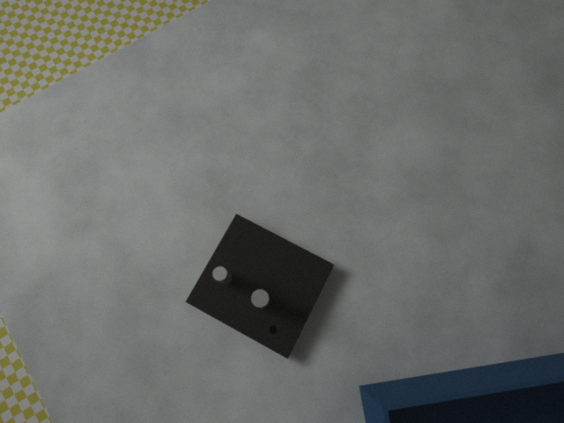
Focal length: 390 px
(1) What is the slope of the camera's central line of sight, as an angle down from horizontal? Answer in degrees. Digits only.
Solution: 75
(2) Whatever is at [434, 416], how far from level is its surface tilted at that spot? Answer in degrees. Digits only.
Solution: 0
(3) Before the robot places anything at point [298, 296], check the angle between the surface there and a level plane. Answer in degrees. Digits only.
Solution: 0
